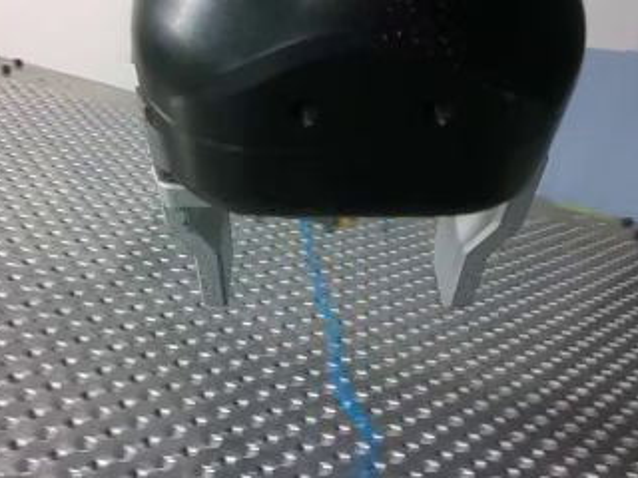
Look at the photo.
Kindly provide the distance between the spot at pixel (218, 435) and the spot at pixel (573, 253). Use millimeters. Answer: Best guess: 447 mm.
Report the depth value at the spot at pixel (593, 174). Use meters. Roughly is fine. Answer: Roughly 0.97 m.
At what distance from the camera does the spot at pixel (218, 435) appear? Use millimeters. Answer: Roughly 322 mm from the viewpoint.
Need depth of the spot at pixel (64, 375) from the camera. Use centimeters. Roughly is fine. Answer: Roughly 33 cm.
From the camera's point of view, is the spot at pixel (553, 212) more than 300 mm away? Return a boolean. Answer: True
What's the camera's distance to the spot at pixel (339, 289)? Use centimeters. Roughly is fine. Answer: I'd estimate 47 cm.
